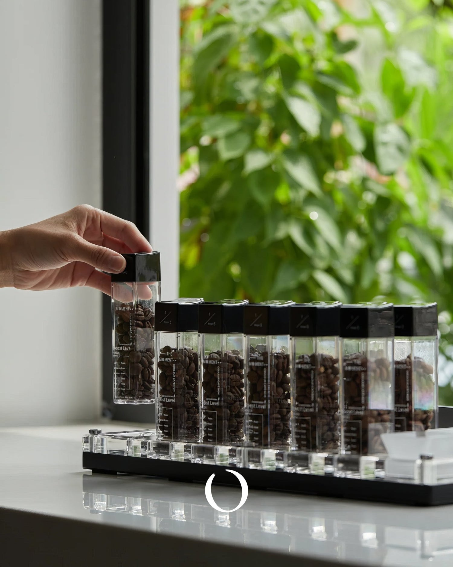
- How wide is the clear acrylic tube at (134, 340), for grasping purposes? Round it.
- 4 centimetres
- what length is the black tube cap at (367, 320)
Round it.
- 4 centimetres
- will need to grip the transparent container at (367, 376), how wide is it
Round it.
- 4 centimetres
- Give the true size of the transparent container at (367, 376) along its longest axis. Round it.
- 11 centimetres
